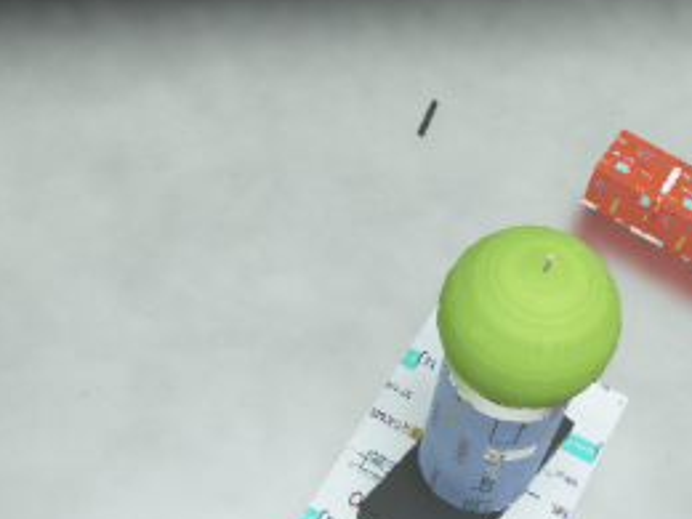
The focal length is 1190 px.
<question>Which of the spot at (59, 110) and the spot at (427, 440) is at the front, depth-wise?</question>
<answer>The spot at (427, 440)</answer>
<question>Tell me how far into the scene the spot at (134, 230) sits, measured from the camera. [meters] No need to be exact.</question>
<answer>Approx. 0.79 m</answer>
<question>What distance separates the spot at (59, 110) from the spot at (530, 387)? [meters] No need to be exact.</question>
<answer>Approx. 0.46 m</answer>
